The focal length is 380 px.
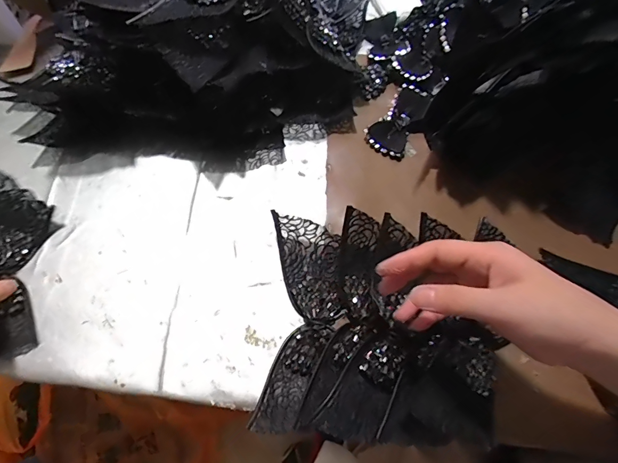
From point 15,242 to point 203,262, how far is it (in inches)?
7.94

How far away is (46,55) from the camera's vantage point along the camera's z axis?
1.660ft

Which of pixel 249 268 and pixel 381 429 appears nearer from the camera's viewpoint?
pixel 381 429

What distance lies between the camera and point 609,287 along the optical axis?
1.336ft

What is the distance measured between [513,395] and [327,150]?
0.32 metres

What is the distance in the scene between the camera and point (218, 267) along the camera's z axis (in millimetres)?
394

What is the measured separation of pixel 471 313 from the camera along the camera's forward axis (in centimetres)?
26.2

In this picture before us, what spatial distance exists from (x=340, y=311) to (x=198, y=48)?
1.011ft

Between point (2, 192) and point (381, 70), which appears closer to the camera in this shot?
point (2, 192)

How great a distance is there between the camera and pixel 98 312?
1.206 feet

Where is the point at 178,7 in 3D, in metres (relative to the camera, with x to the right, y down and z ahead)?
(-0.137, -0.233, 0.382)

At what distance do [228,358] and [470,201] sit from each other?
12.55 inches

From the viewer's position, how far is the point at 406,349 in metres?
0.35

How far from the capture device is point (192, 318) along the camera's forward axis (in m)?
0.37

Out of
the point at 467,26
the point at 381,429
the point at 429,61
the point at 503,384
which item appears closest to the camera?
the point at 381,429

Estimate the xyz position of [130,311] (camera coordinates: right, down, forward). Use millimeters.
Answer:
(-183, 82, 370)

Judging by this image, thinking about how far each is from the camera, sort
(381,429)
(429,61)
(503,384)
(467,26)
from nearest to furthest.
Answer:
(381,429) → (503,384) → (467,26) → (429,61)

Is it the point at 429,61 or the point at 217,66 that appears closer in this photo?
the point at 217,66

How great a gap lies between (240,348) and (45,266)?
9.02 inches

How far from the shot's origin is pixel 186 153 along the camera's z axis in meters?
0.45

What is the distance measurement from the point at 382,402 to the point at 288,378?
0.08m

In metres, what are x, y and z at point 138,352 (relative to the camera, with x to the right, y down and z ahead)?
(-0.167, 0.118, 0.355)

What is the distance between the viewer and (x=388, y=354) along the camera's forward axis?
1.113 ft
